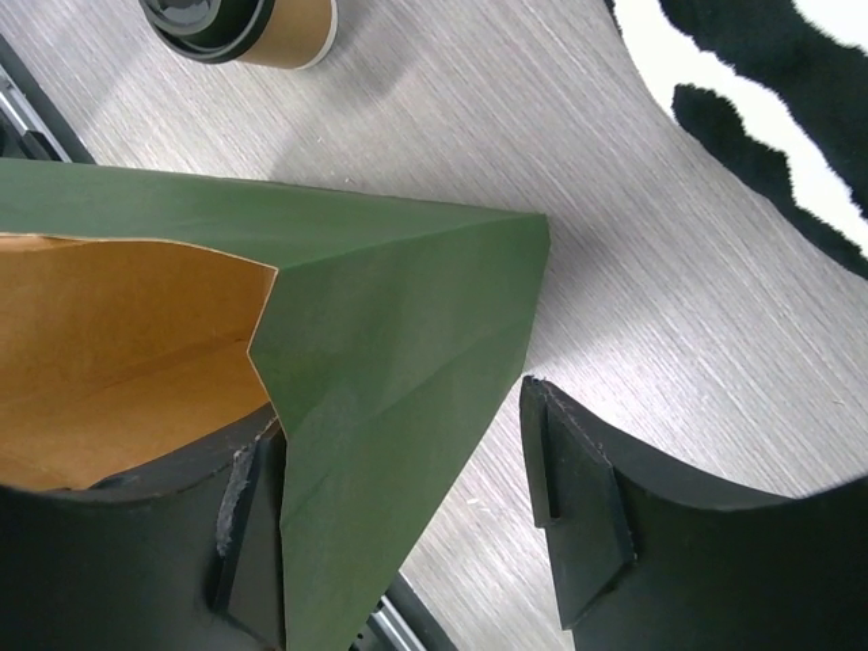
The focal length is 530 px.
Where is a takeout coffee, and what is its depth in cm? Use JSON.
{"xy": [263, 33], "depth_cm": 28.3}
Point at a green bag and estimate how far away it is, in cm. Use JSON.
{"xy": [381, 312], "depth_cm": 12.3}
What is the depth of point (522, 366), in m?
0.356
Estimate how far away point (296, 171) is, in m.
0.386
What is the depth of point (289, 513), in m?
0.108
